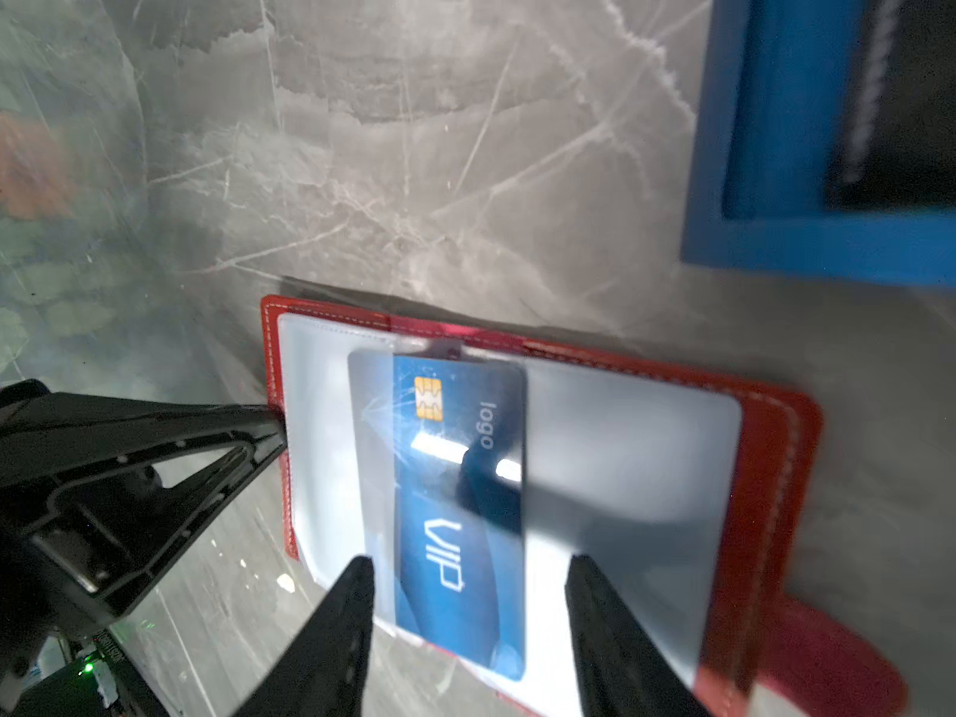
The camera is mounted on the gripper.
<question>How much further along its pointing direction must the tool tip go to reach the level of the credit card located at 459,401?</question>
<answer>Looks like 3.2 cm.</answer>
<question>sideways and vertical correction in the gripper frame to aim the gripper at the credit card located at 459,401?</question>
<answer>Move 0.1 cm right and 2.6 cm up.</answer>
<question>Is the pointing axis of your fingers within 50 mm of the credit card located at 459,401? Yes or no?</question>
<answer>yes</answer>
